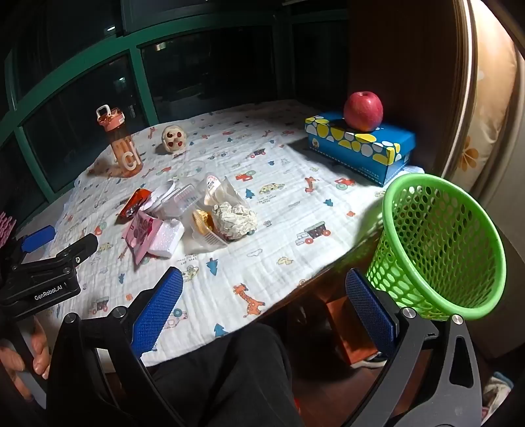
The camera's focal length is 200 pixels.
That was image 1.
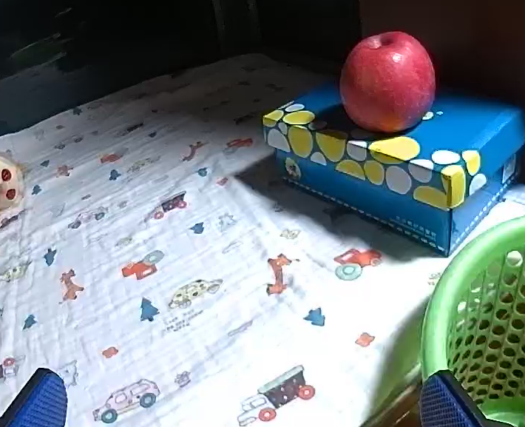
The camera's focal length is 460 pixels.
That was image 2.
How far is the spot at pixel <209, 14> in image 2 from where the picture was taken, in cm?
90.3 cm

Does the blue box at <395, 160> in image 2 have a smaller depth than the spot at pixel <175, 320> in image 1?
no

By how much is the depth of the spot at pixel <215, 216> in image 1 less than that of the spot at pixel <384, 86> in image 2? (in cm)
6.7 cm

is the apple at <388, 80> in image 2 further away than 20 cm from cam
yes

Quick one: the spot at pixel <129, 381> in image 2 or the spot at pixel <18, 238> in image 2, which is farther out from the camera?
the spot at pixel <18, 238> in image 2

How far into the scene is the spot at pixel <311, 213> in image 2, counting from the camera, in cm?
46.1 cm

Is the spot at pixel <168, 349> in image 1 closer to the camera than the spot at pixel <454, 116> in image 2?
yes

